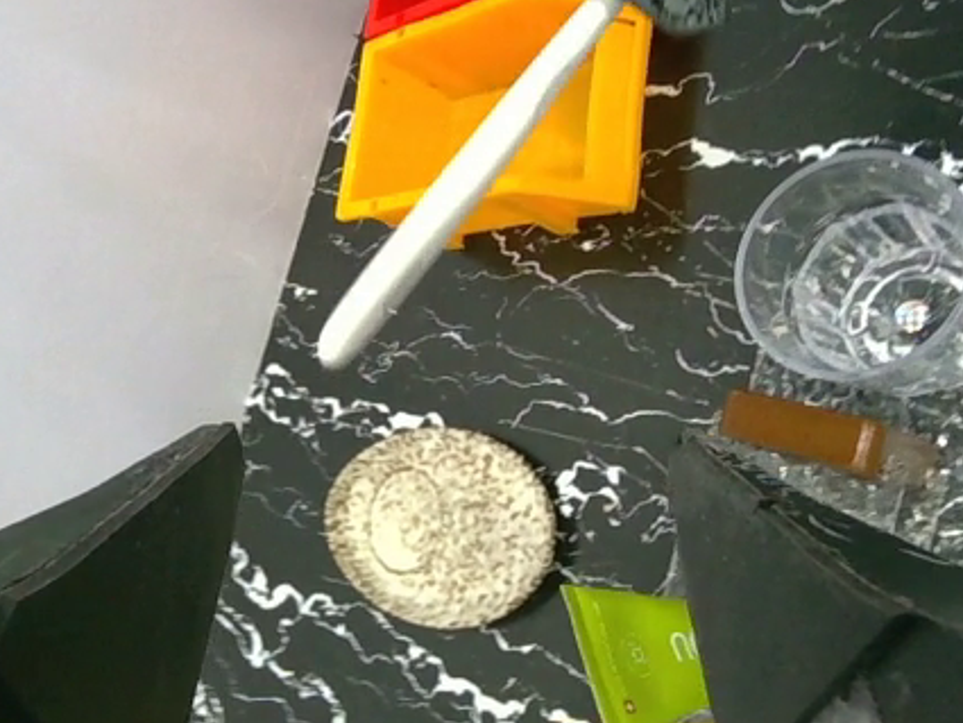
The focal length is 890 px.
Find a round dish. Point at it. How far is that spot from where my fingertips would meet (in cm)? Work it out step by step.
Where the fingertips would meet: at (451, 447), depth ≈ 14.9 cm
Round dish: at (440, 529), depth ≈ 52.7 cm
Ahead = object depth - fingertip depth = 52.7 - 14.9 = 37.8 cm
Right of the fingertips ≈ -1.2 cm
Down from the fingertips ≈ 9.8 cm
Distance = √(ahead² + right² + down²) = √(37.8² + (-1.2)² + 9.8²) = 39.1 cm
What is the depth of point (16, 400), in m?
0.58
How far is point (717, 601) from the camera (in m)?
0.12
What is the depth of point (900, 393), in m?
0.35
